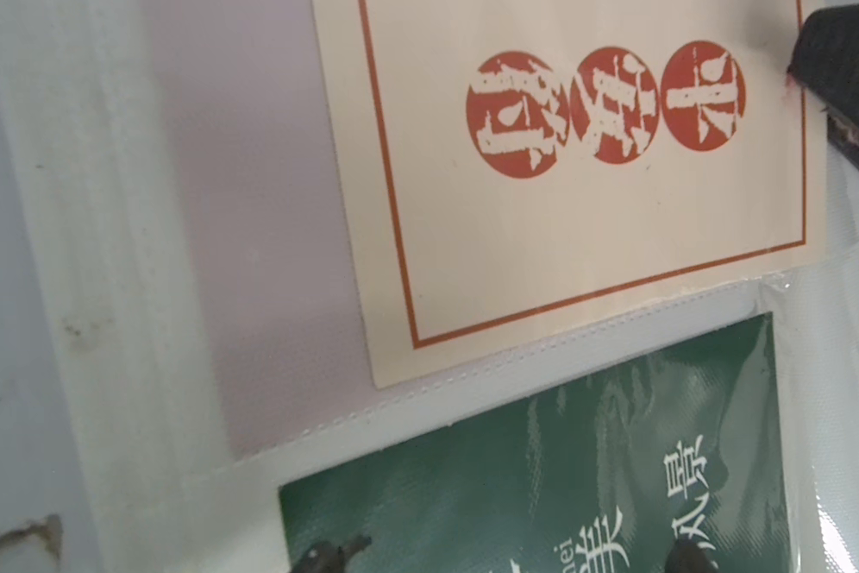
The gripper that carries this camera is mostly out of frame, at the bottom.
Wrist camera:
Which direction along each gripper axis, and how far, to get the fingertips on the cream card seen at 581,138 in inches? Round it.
1 to the right, 2 up, 3 forward
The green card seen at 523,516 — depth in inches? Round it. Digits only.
6
